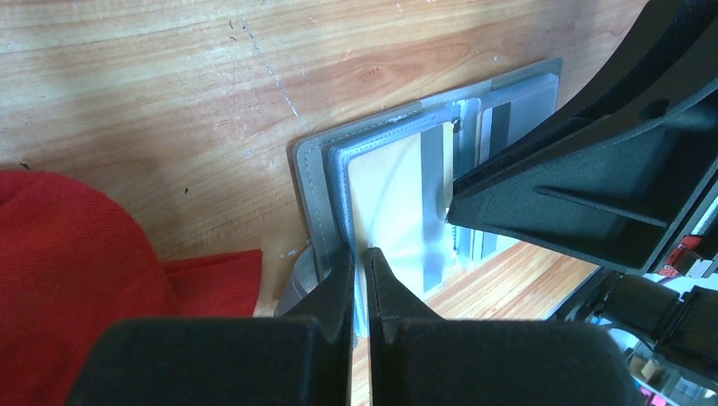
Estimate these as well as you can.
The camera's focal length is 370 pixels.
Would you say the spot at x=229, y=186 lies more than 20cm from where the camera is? no
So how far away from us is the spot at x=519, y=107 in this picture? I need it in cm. about 17.7cm
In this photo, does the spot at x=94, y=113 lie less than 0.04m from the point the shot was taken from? no
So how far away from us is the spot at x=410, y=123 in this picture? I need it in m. about 0.142m
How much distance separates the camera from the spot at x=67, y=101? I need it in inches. about 3.3in
